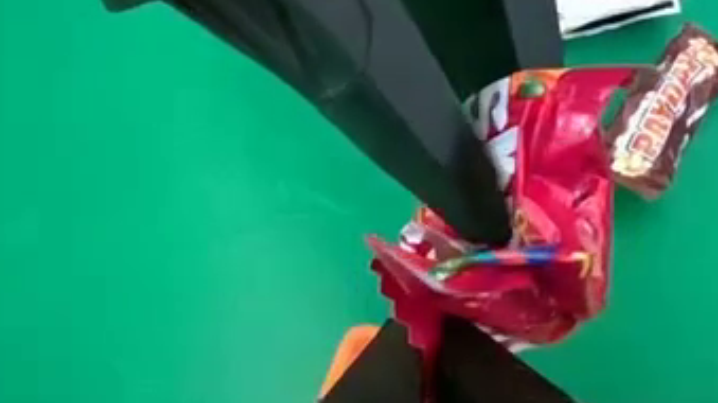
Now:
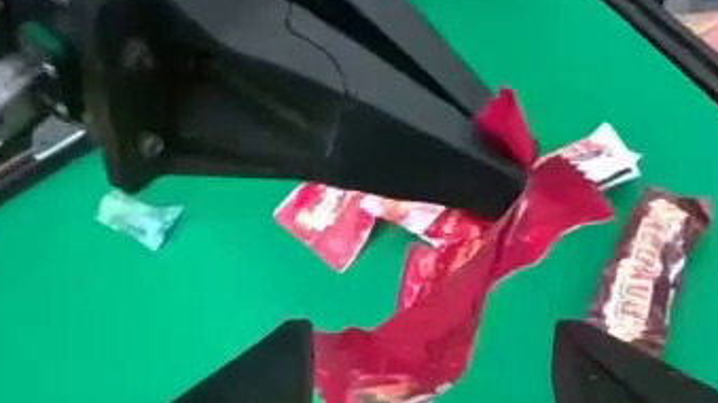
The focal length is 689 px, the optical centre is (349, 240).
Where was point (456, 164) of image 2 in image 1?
moved
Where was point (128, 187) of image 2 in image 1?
moved
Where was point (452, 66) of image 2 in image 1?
moved
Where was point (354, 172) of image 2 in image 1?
moved
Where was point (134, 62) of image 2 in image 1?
moved
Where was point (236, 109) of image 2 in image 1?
moved
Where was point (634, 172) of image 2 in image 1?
[674, 8]
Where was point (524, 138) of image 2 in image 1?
moved
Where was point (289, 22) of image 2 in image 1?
moved
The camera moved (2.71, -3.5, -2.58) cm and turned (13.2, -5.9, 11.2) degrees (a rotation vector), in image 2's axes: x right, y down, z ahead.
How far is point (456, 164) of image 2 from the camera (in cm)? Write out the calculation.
In image 1: it moved, so can't triangulate
Estimated depth ≈ 12.5 cm
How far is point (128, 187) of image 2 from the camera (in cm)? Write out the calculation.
In image 1: it moved, so can't triangulate
Estimated depth ≈ 13.7 cm
